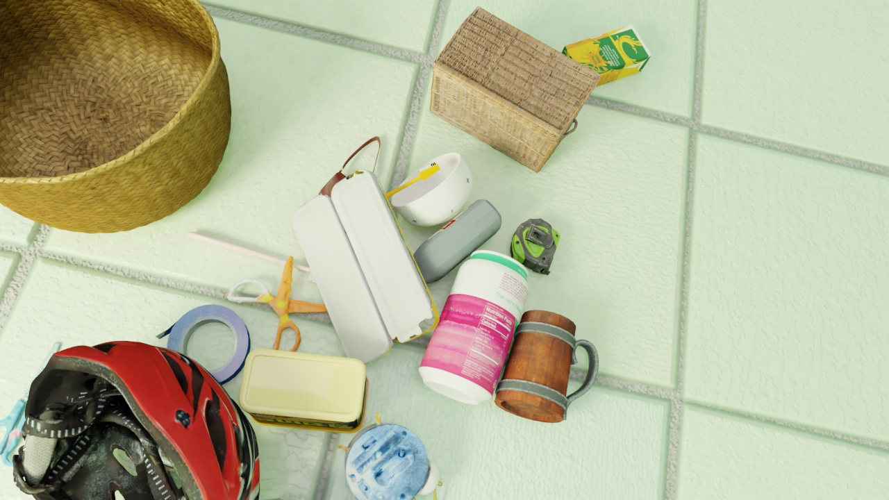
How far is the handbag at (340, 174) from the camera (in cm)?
83.3
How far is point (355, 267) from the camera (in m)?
0.731
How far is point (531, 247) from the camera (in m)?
0.799
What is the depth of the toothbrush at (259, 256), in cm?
78.1
